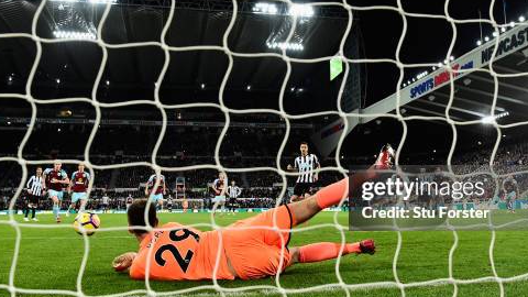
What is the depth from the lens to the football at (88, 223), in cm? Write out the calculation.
Opposite edges: (73, 223), (100, 223)
Actual size across the view: about 26.0 cm
Size in the image = 100 - 73 = 27 px
Focal length: about 460 px
Distance = focal length * actual size / size in the image = 460 * 26.0 / 27 = 443.0 cm
